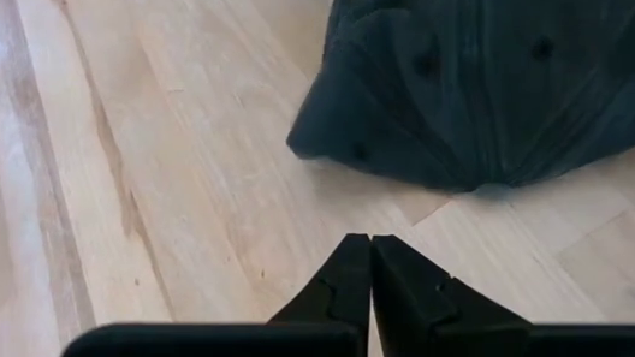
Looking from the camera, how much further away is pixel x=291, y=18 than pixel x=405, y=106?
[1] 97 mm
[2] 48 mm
1
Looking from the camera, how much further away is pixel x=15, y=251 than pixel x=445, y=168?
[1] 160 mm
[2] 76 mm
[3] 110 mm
2
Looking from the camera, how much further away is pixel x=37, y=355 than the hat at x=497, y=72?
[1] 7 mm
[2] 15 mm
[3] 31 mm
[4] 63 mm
4
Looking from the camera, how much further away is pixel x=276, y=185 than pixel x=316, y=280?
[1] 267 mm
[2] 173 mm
2
